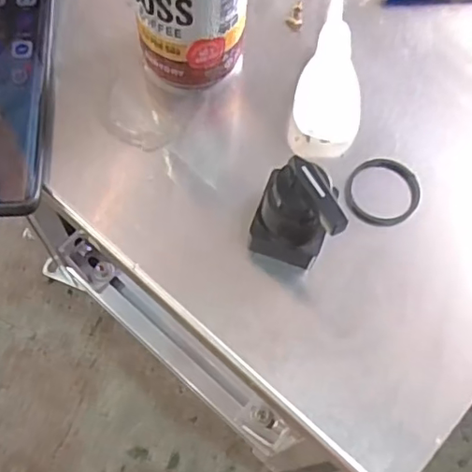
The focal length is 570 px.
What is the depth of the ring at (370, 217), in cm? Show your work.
Edges: (344, 192), (420, 192)
Physical size ≈ 3.6 cm
Apparent size = 420 - 344 = 76 px
Distance from the camera = focal length · physical size / apparent size = 570 · 3.6 / 76 = 27.0 cm
